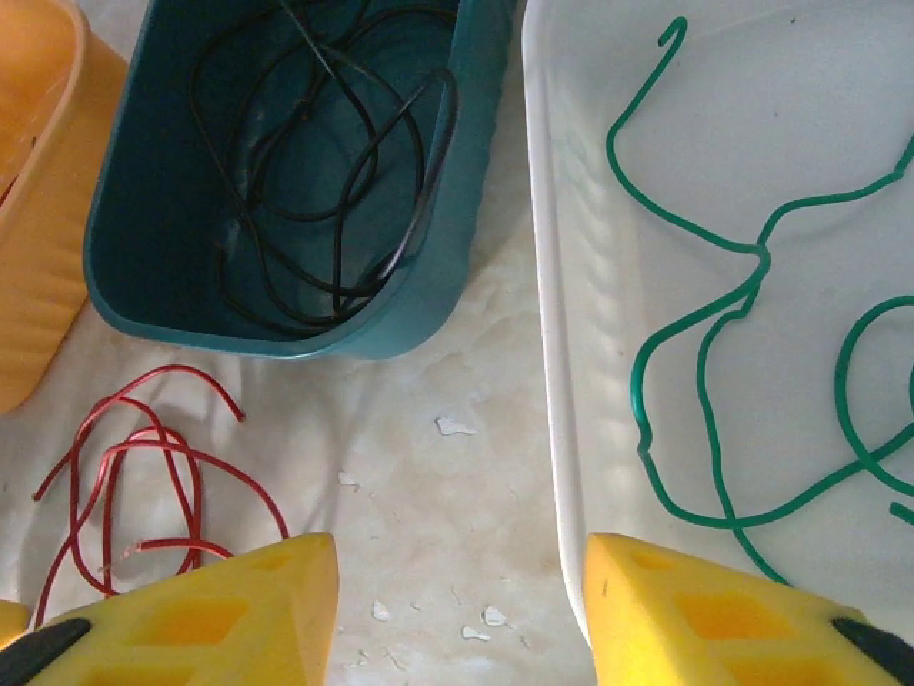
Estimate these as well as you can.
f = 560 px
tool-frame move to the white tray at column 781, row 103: right 0.117 meters, then up 0.065 meters, then forward 0.149 meters
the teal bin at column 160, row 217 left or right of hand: left
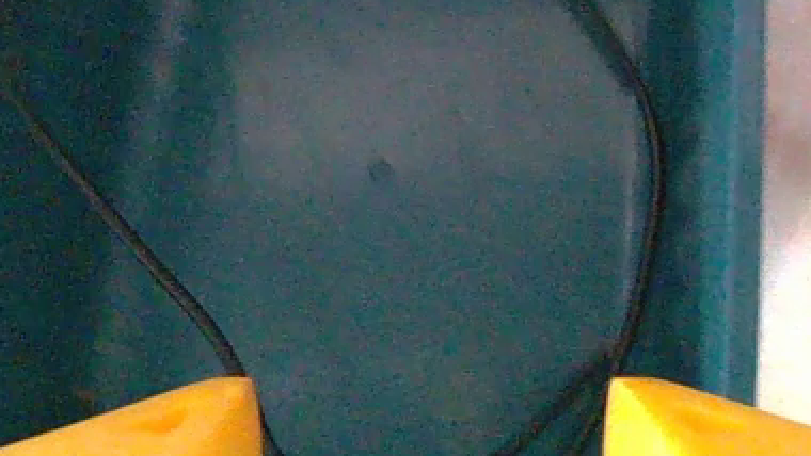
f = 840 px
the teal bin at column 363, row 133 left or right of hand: left
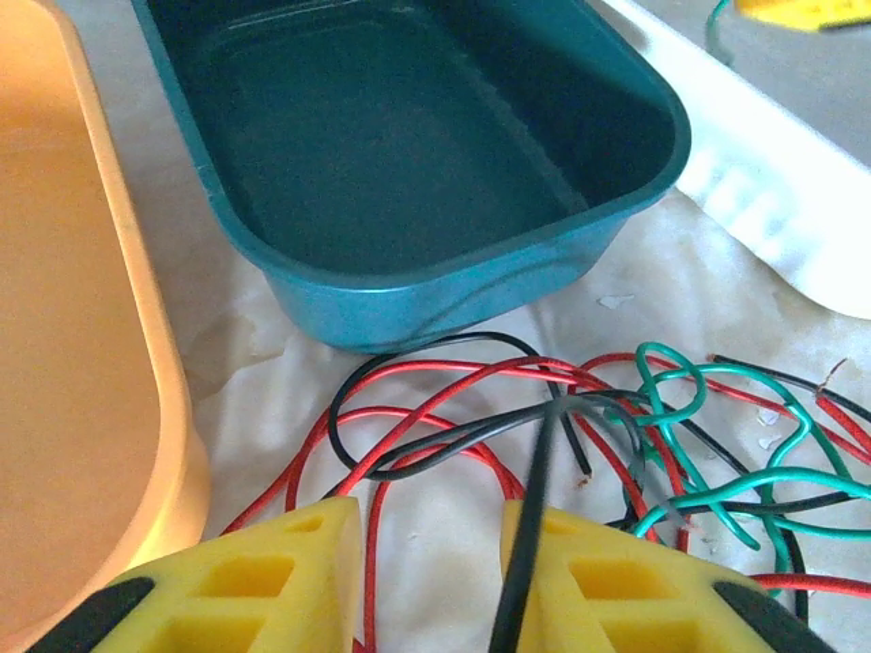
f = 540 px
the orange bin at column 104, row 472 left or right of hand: left
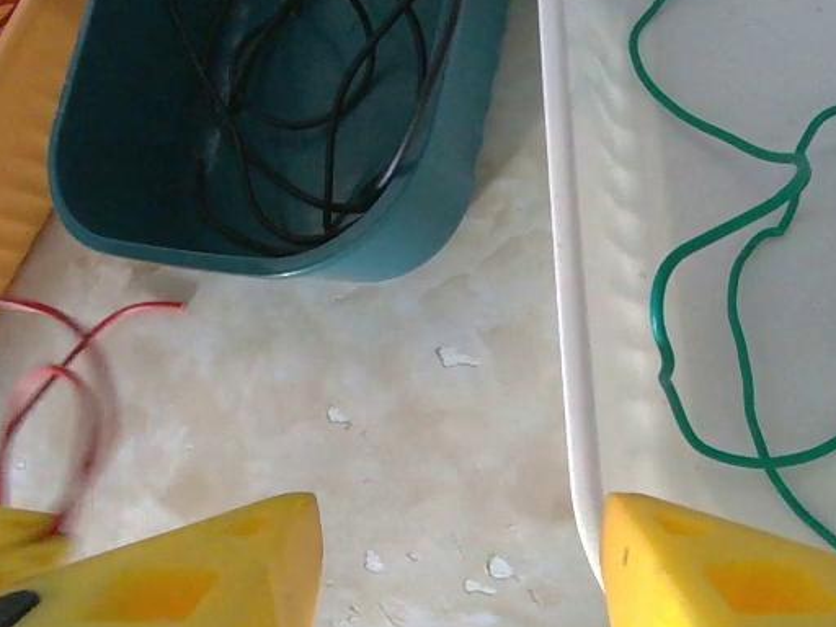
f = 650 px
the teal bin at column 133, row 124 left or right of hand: left
